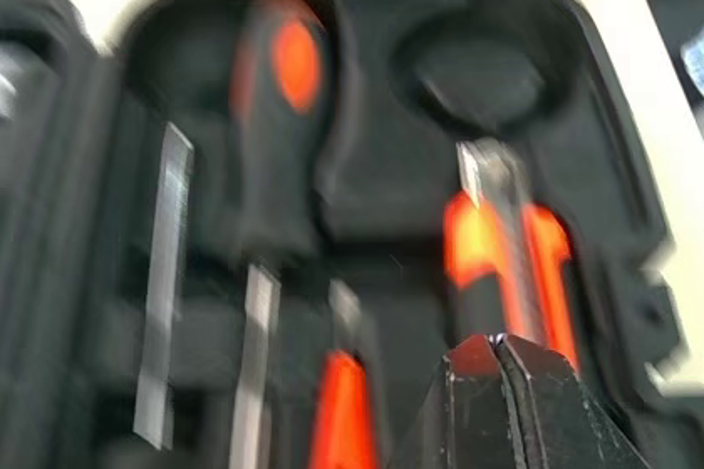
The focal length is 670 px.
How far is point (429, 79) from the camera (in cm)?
19.4
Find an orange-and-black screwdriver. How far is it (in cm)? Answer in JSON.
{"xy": [512, 275], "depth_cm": 15.0}
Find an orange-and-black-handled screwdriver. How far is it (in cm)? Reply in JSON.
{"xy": [284, 66], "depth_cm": 18.2}
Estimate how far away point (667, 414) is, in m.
0.141
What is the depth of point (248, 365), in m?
0.148
